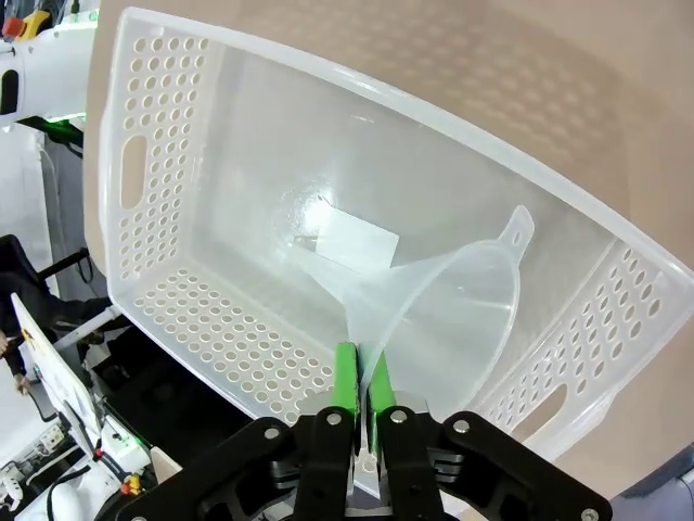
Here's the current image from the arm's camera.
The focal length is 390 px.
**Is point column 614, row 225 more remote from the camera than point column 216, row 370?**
No.

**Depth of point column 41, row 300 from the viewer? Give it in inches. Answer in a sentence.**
I'd estimate 61.4 inches.

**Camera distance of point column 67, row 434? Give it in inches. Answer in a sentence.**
It's roughly 124.7 inches from the lens.

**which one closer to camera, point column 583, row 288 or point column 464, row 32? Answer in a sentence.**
Point column 464, row 32 is closest.

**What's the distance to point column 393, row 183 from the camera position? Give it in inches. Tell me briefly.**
About 8.4 inches.

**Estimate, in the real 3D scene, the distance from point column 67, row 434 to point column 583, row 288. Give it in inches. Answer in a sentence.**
It's about 184.1 inches.

